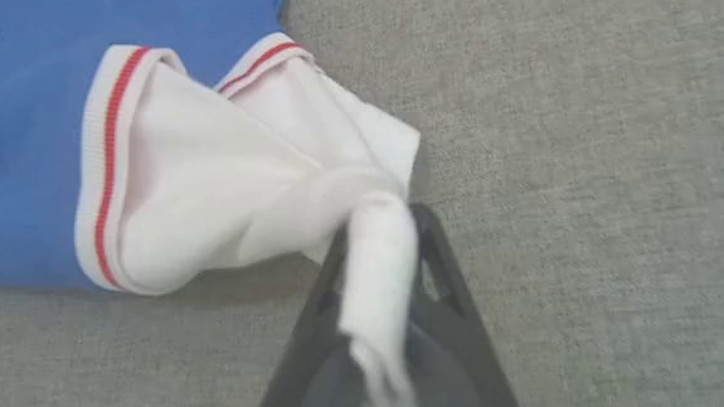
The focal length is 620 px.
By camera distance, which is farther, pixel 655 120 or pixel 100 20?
pixel 100 20

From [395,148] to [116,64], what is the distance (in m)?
0.07

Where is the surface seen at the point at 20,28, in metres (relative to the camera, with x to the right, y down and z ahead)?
(-0.164, -0.085, 0.295)

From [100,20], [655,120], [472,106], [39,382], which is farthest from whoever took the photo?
[100,20]

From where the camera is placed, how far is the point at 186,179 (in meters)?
0.15

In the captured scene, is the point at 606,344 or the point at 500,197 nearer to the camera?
the point at 606,344

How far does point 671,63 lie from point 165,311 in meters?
0.16

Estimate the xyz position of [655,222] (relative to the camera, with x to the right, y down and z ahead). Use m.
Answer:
(0.069, 0.004, 0.145)

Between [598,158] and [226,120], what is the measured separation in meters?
0.09

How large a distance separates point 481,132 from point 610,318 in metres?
0.06

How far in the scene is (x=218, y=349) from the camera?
180mm

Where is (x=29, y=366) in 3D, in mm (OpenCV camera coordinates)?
(-108, 53, 208)

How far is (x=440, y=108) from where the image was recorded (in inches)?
7.14

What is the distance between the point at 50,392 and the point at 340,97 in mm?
131

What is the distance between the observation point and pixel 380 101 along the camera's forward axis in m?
0.19

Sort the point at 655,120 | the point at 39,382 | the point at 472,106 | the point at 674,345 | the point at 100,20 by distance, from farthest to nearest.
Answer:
the point at 100,20 > the point at 39,382 > the point at 472,106 > the point at 655,120 > the point at 674,345

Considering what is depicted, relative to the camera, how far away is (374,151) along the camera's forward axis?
0.527ft

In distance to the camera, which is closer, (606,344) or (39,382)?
(606,344)

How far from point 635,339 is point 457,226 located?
0.163ft

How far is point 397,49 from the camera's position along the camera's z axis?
0.649ft

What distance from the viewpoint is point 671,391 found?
13.1cm

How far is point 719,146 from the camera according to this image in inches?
5.72

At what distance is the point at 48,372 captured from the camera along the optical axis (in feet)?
0.67
